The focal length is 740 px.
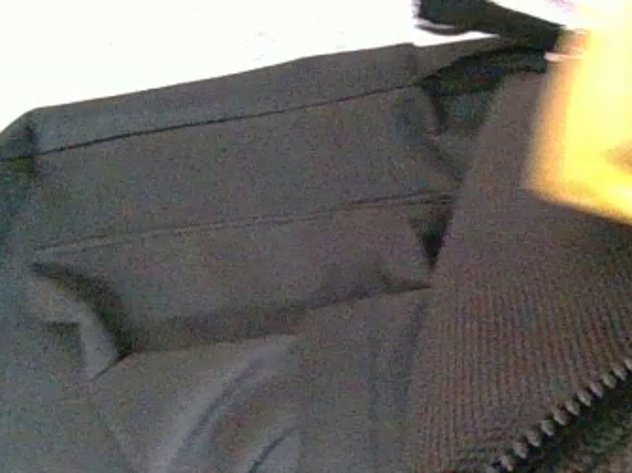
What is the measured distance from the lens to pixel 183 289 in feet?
0.88

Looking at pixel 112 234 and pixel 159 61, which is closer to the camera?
pixel 112 234

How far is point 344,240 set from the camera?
256mm

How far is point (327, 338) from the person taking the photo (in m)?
0.24

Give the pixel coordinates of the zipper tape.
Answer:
(585,411)

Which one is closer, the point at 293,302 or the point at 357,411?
the point at 357,411

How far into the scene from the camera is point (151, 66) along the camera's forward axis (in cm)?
42.6

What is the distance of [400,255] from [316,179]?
45mm

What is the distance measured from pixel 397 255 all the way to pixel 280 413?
6.5 centimetres

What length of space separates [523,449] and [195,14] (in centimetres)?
39.3

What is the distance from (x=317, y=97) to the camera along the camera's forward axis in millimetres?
278

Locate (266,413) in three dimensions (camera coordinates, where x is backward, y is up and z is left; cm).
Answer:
(-24.4, -5.9, 1.6)

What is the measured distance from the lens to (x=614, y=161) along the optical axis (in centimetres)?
6.7

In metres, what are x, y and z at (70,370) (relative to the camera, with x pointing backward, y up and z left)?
(-0.273, -0.049, 0.087)

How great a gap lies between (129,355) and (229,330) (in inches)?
1.54

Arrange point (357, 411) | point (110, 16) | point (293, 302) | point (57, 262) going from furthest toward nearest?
point (110, 16)
point (57, 262)
point (293, 302)
point (357, 411)

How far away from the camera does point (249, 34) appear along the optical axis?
1.337 ft

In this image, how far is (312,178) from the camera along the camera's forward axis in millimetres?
270
